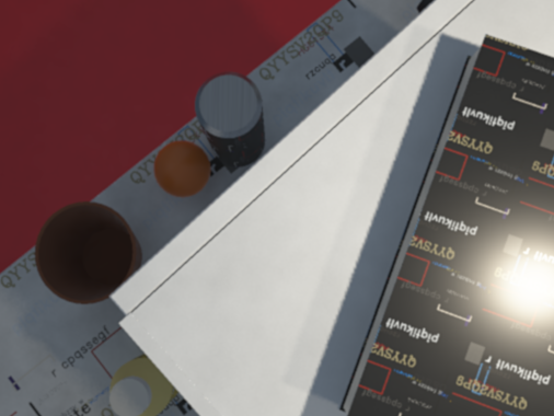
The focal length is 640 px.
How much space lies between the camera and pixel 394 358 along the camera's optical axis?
30.4 centimetres

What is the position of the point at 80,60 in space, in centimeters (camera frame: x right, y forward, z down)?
(-46.1, 150.2, -34.4)

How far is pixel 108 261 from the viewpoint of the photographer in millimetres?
618

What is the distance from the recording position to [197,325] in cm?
33.6

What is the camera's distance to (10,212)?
4.789 ft

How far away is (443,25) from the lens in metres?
0.356

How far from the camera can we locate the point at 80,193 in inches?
57.67

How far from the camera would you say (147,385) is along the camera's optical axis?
49.0 centimetres

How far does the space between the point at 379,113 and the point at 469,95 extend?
4.9cm

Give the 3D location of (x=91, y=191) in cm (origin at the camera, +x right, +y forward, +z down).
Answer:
(-42.8, 146.6, -3.9)

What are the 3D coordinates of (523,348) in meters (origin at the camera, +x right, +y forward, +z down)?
(0.116, 0.305, 0.066)

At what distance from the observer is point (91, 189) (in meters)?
1.466

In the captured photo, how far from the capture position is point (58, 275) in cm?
56.0
